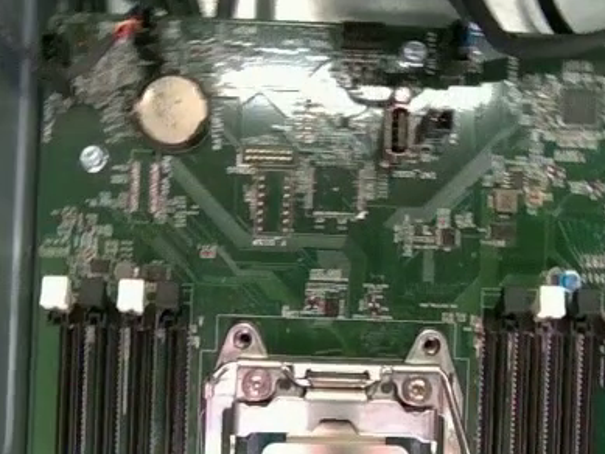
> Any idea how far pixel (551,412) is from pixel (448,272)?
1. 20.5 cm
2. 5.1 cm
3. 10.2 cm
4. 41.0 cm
2.
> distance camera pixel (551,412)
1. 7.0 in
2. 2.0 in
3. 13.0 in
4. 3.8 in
1.
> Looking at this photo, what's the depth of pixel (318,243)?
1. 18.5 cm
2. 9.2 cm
1.
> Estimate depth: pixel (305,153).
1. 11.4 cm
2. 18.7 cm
2.
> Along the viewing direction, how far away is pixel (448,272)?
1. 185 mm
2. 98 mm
1.
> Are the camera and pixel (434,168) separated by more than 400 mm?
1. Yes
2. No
2.
